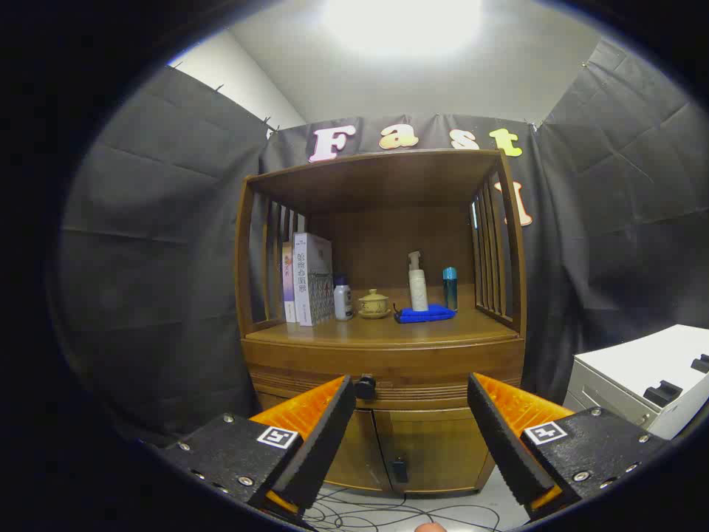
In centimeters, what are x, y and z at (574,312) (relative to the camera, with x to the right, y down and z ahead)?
(96.8, 23.4, 72.8)

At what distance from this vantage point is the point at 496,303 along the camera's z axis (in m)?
0.44

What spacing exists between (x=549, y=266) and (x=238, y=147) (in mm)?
1834

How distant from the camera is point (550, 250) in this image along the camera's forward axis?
2.946 feet

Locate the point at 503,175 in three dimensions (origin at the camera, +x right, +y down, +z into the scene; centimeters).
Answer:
(23.9, -18.1, 32.4)

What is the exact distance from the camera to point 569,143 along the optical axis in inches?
27.94

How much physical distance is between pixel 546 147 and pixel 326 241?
1.37 metres

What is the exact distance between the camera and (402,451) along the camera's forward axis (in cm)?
33.2

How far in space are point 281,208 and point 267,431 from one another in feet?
2.09

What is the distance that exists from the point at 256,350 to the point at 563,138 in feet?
5.38

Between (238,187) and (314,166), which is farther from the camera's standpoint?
(238,187)

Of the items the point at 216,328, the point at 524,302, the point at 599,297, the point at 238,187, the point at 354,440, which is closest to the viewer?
the point at 524,302

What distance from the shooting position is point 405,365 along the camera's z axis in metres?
0.34

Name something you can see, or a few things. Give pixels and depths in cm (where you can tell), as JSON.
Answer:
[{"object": "tall white pump bottle", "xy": [416, 281], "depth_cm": 61.6}, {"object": "brown wooden cabinet", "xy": [385, 362], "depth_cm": 34.7}, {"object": "small dark handle", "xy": [398, 469]}, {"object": "small round black knob", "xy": [365, 386], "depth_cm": 32.7}, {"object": "dark cap", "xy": [341, 281], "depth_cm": 62.1}, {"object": "slim teal cylindrical bottle", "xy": [450, 287], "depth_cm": 58.5}]

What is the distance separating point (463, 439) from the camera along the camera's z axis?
29.9cm

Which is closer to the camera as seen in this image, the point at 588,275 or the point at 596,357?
the point at 596,357

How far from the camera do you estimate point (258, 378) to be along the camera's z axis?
41.5 cm

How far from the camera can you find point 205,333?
868mm
